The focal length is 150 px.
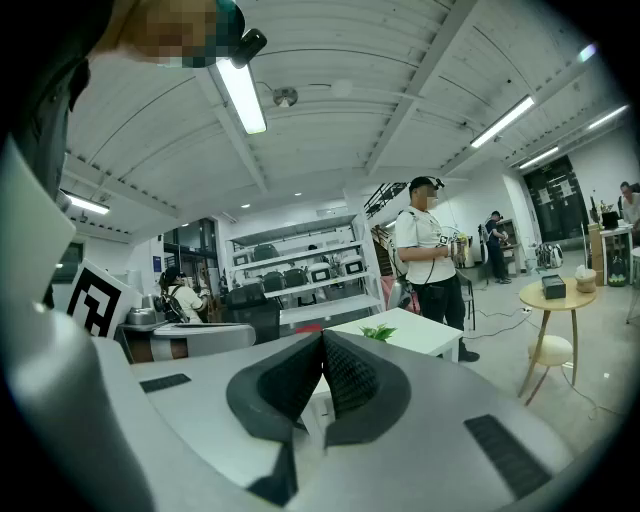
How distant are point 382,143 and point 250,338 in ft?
8.756

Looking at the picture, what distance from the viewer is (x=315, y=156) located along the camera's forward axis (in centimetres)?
216.0

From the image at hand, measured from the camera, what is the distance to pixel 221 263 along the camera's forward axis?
5677 millimetres

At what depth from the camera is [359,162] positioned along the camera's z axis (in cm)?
249.3

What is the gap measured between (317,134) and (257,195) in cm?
145.6

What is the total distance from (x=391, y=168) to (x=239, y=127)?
2.831 meters

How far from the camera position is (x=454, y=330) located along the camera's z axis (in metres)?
0.570

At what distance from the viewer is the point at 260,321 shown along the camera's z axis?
109.5 cm

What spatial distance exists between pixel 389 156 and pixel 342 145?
1.034m

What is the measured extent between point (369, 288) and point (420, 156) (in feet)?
9.264

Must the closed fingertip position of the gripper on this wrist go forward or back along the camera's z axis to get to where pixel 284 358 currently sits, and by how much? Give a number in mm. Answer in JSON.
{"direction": "back", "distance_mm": 38}

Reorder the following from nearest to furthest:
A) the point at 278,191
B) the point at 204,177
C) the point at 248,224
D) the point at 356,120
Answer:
1. the point at 356,120
2. the point at 204,177
3. the point at 278,191
4. the point at 248,224

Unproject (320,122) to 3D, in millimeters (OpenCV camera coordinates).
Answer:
(-28, -1674, 1516)

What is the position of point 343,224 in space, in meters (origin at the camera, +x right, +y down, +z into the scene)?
(0.360, -0.552, 2.560)

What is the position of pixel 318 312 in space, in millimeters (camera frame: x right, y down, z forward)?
(-59, 781, 2015)

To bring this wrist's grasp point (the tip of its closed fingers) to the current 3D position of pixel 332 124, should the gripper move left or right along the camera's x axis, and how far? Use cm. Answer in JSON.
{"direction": "right", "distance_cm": 13.3}

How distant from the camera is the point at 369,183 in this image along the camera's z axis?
278.5cm

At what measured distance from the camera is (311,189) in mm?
2625

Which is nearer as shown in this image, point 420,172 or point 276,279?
point 276,279

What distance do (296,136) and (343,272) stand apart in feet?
6.386

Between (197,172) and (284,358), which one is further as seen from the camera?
(197,172)

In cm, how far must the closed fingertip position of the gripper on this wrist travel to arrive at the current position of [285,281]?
204.8

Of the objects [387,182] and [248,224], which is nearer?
[387,182]

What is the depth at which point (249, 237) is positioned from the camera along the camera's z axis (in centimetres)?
196.0

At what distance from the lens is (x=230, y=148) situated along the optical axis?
1536mm

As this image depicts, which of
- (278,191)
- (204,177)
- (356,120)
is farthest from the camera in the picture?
(278,191)

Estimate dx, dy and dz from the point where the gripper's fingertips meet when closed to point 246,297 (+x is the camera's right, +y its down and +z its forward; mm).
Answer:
(-611, 281, 1015)
